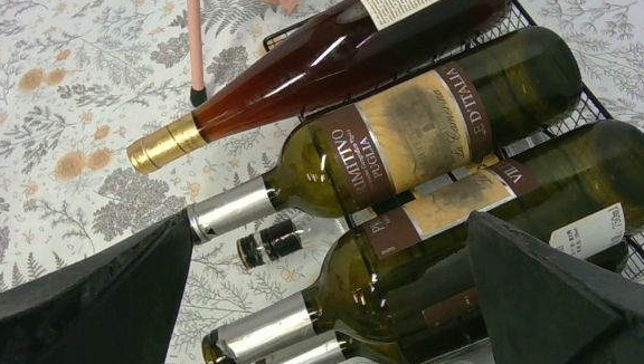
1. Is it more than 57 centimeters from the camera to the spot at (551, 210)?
nope
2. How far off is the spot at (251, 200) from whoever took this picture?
about 33.4 centimeters
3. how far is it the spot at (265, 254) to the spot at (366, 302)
about 15.4 centimeters
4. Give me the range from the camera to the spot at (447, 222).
about 27.4 centimeters
